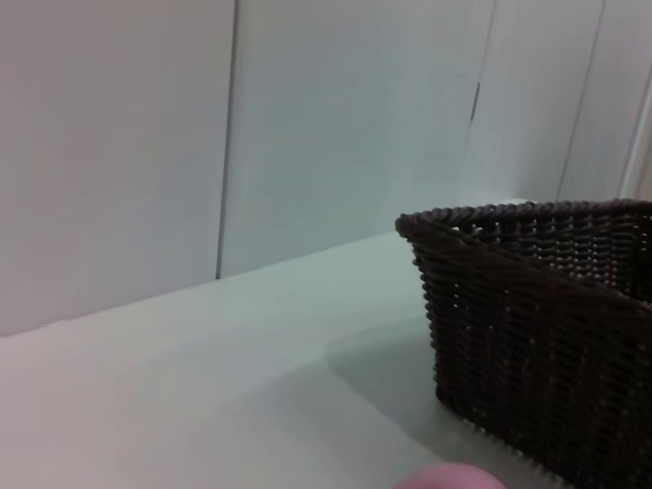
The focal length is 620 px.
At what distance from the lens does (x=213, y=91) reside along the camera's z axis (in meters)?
0.438

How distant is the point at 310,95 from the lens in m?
0.509

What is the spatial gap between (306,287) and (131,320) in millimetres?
154

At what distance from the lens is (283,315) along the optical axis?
1.573 feet

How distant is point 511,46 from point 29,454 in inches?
24.65

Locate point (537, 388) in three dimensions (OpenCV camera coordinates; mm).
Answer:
(115, 74, 329)

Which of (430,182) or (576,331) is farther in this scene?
(430,182)

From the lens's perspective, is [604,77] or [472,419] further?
[604,77]

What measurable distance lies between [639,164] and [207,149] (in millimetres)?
823

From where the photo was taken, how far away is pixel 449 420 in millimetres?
378

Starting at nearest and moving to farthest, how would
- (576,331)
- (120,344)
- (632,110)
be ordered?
(576,331) → (120,344) → (632,110)

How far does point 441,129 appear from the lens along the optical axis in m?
0.666

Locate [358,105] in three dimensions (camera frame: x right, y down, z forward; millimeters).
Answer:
(35, -127, 557)

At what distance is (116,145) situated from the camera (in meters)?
0.399

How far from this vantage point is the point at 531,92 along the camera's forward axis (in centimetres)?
77.6

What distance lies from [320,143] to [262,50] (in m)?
0.108

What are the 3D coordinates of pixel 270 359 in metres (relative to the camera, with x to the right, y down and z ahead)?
(-0.033, 0.075, 0.417)

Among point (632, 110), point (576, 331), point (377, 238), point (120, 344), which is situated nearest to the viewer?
point (576, 331)

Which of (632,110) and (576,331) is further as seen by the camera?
(632,110)

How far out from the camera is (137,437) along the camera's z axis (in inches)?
12.87

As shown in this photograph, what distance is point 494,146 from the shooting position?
761 millimetres

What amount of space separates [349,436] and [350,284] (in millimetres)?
215

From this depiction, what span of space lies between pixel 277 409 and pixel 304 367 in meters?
0.051
